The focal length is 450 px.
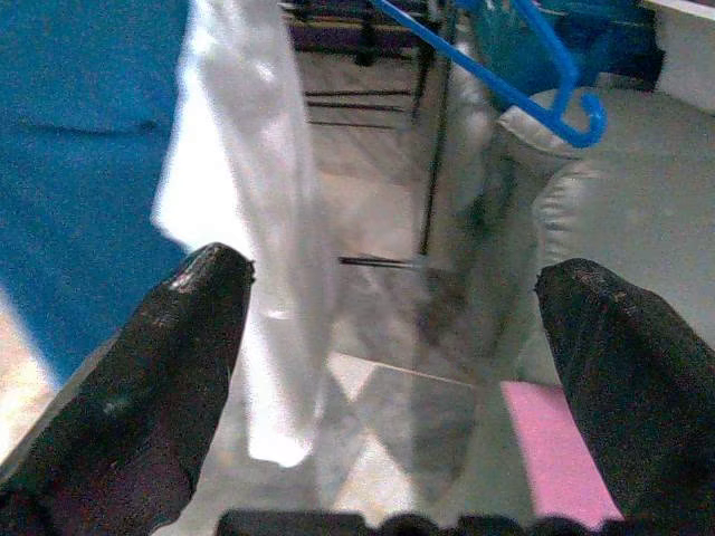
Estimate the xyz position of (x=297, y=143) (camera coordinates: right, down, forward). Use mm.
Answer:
(-66, -136, 506)

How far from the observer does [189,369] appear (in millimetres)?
68

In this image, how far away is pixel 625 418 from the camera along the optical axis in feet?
0.24

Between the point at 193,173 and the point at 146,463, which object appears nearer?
the point at 146,463

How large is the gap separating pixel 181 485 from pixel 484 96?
900mm

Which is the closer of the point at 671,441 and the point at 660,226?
the point at 671,441

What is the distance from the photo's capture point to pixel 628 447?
72 millimetres

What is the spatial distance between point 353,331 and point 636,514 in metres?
0.93

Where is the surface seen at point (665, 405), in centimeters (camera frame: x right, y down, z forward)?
(4.4, 2.0, 6.5)

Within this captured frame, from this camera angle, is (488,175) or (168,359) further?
(488,175)

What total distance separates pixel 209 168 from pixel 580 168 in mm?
362

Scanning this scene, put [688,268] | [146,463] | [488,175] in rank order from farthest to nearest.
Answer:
[488,175]
[688,268]
[146,463]

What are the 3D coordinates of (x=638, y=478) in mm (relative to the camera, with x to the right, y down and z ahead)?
(43, 33, 70)

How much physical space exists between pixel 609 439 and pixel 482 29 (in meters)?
0.98

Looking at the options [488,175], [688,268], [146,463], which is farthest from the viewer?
[488,175]

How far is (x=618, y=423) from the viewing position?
75 millimetres

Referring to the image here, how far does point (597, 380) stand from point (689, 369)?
0.02 meters

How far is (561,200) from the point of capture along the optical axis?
442 mm

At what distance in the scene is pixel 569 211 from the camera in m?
0.43

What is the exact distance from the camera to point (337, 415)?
858 millimetres

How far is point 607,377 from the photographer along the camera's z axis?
0.253 ft

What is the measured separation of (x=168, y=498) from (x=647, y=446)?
0.236ft

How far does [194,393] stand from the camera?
2.81 inches
